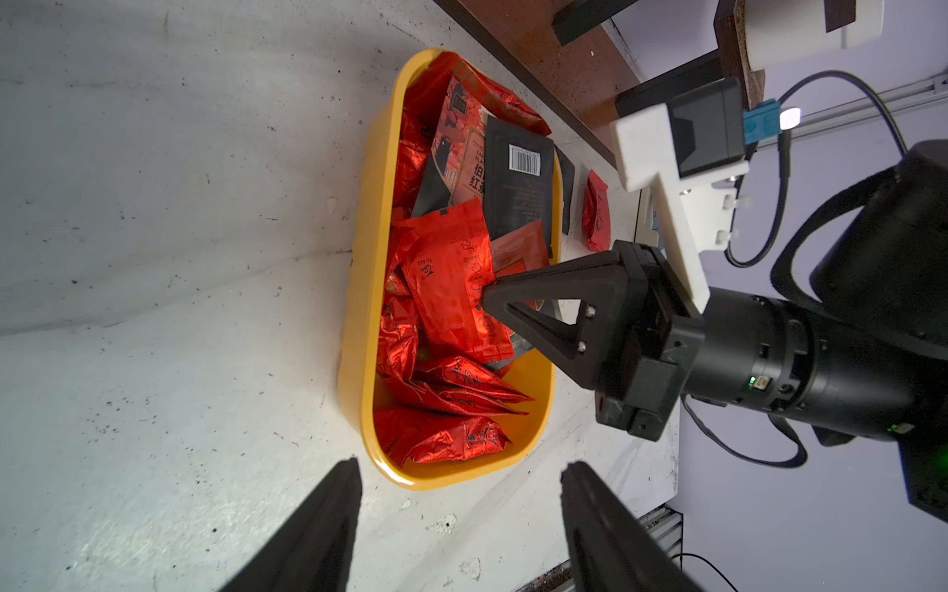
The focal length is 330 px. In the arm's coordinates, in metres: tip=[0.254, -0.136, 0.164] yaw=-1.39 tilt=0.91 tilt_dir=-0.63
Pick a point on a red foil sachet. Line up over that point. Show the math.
Red foil sachet: at (426, 436)
Going straight down, the gripper lands at: (302, 401)
Error right in the picture ≈ 0.050 m
Error up in the picture ≈ -0.017 m
Picture right, in the arm's axes = (cos(yaw), sin(yaw)) = (cos(-1.39), sin(-1.39)) = (0.180, -0.984)
Picture up, in the arm's axes = (-sin(yaw), cos(yaw)) = (0.984, 0.180)
Move = error right · picture right + error up · picture up = 0.050 · (0.180, -0.984) + (-0.017) · (0.984, 0.180) = (-0.008, -0.052) m
Target = tip + move = (0.254, -0.136) + (-0.008, -0.052) = (0.246, -0.188) m
Distance to move = √((-0.008)² + (-0.052)²) = 0.053 m
Lined up before the move (within 0.02 m)? 0.053 ≥ 0.02, so no
